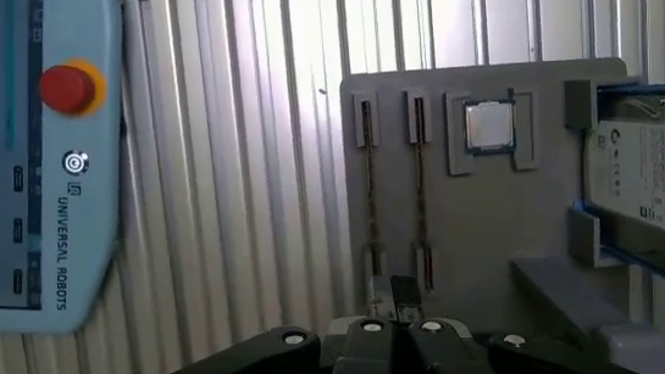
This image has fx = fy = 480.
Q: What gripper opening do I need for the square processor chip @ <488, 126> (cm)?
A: roughly 3.3 cm
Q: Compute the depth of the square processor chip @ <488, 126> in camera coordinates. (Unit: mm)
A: Somewhere near 334 mm.
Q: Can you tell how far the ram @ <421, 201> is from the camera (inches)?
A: Around 13.7 in.
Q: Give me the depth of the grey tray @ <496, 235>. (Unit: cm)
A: It's 35.3 cm away.
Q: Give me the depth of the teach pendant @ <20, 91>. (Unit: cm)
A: Maybe 31.5 cm.
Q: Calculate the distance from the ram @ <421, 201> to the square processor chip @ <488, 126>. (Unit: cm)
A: I'd say 7.1 cm.
